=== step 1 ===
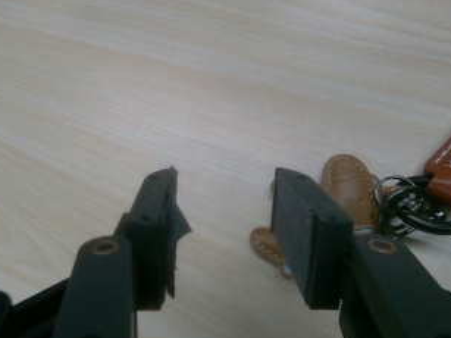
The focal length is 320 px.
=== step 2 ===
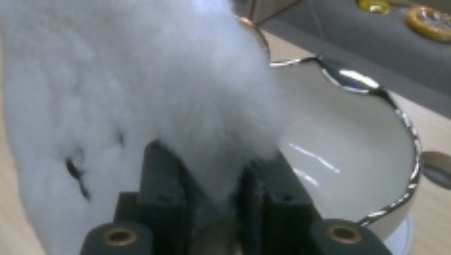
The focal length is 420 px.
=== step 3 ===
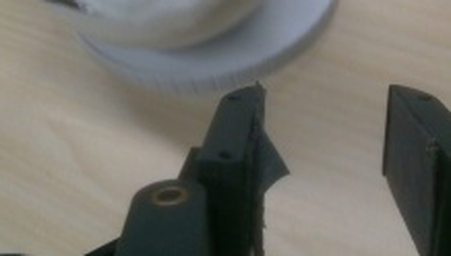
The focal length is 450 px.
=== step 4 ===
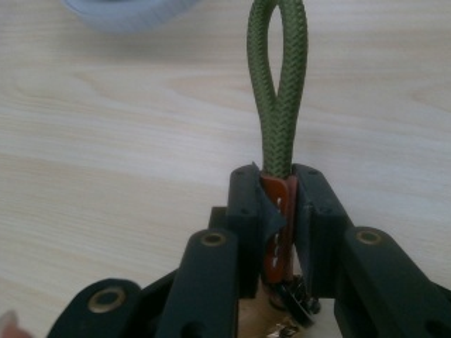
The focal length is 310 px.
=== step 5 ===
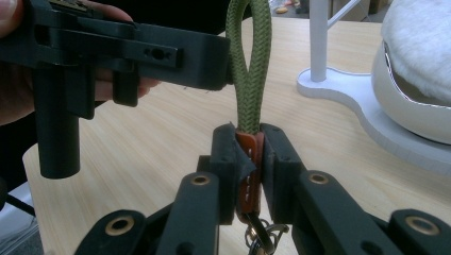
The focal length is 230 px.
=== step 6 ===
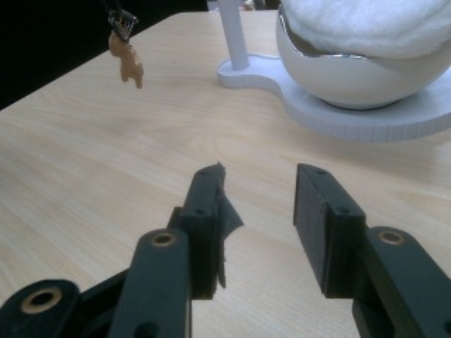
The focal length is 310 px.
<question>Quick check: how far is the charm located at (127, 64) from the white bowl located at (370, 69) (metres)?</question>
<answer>approx. 0.197 m</answer>
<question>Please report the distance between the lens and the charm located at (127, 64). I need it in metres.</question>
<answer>approx. 0.271 m</answer>
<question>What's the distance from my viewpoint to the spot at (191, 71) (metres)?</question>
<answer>approx. 0.407 m</answer>
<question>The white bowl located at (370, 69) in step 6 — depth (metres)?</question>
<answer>approx. 0.190 m</answer>
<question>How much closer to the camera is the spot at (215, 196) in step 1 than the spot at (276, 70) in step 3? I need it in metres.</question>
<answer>0.086 m</answer>
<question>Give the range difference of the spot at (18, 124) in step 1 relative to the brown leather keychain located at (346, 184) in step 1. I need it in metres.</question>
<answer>approx. 0.065 m</answer>
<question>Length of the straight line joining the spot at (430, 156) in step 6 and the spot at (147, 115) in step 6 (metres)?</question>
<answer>approx. 0.271 m</answer>
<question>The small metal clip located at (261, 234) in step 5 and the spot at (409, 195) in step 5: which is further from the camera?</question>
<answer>the spot at (409, 195) in step 5</answer>
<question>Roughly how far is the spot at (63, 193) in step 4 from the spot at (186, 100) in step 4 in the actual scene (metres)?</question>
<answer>approx. 0.106 m</answer>
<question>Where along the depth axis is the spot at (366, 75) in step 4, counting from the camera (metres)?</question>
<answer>approx. 0.160 m</answer>
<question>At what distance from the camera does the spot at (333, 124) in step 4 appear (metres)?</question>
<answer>approx. 0.160 m</answer>
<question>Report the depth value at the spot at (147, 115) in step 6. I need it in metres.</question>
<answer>approx. 0.344 m</answer>
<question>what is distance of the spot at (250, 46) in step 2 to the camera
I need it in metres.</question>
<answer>approx. 0.088 m</answer>
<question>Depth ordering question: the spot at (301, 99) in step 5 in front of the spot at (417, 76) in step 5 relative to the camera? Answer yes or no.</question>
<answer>no</answer>
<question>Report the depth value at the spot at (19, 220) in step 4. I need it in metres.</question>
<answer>approx. 0.225 m</answer>
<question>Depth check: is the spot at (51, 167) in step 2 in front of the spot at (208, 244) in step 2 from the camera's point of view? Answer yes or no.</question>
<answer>no</answer>
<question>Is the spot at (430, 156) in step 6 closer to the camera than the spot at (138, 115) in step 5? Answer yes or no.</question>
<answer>yes</answer>
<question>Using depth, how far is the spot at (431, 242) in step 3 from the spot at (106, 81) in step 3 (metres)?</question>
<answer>approx. 0.209 m</answer>
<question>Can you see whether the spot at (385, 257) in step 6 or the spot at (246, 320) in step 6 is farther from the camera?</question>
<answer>the spot at (246, 320) in step 6</answer>
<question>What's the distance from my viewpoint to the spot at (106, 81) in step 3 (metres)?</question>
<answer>approx. 0.254 m</answer>
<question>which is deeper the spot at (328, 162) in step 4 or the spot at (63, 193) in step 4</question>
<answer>the spot at (63, 193) in step 4</answer>
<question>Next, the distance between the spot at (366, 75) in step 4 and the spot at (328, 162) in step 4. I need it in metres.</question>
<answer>approx. 0.053 m</answer>
